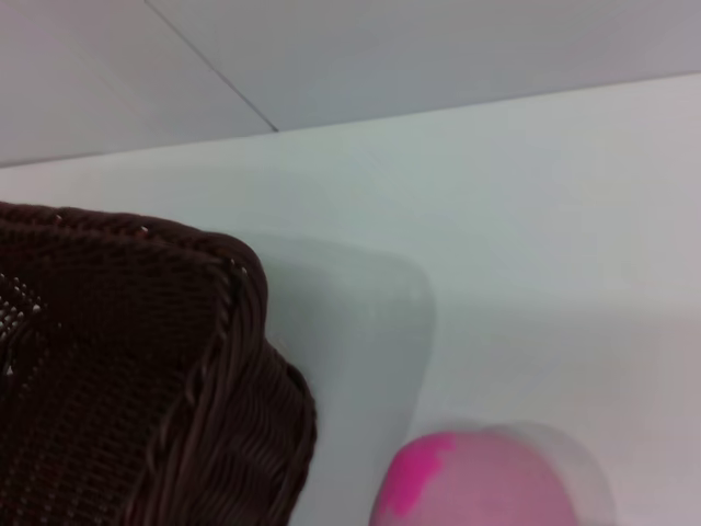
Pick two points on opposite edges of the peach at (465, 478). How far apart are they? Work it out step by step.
Real span: about 5.7 cm
Edges: (386, 478), (558, 478)
Apparent span = 558 - 386 = 172 px
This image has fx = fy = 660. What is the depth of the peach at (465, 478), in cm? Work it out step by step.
Distance from the camera = focal length * real span / apparent span = 660 * 5.7 / 172 = 21.9 cm
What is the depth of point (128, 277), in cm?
29.8
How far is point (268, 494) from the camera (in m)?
0.256
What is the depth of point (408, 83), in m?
0.341
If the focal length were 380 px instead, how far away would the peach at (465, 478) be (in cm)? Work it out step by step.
Distance from the camera = focal length * real span / apparent span = 380 * 5.7 / 172 = 12.6 cm
